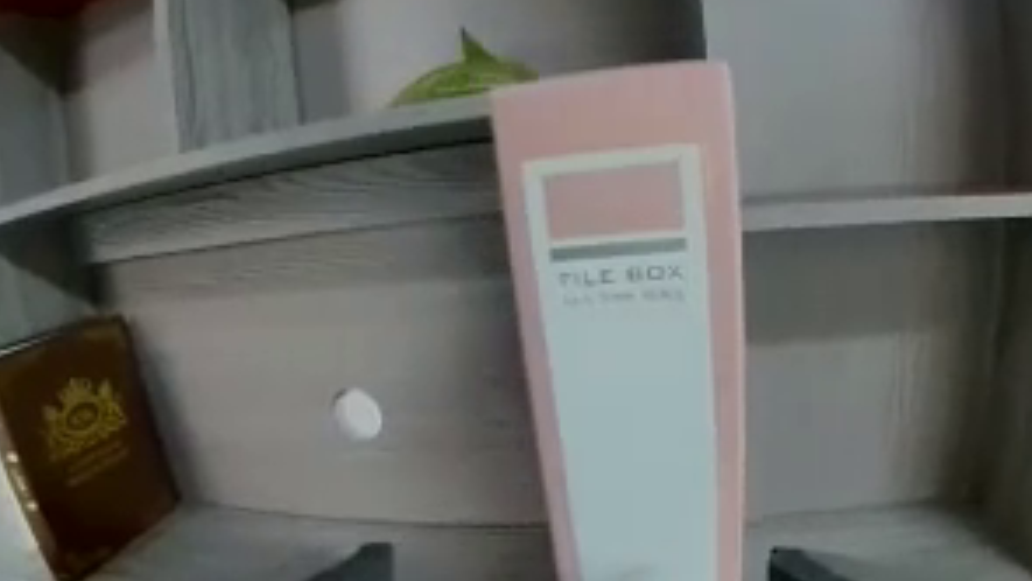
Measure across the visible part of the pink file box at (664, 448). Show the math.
True size: about 5.5 cm
Endpoints: (539, 458), (741, 442)
Size in the image = sqrt((741 - 539)^2 + (458 - 442)^2) = 203 px
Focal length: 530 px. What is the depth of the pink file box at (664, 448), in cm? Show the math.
Distance = focal length * true size / size in the image = 530 * 5.5 / 203 = 14.4 cm
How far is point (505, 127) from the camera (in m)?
0.120
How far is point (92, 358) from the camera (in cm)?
39.5
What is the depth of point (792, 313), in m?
0.379
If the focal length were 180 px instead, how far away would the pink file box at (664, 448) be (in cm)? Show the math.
Distance = focal length * true size / size in the image = 180 * 5.5 / 203 = 4.9 cm
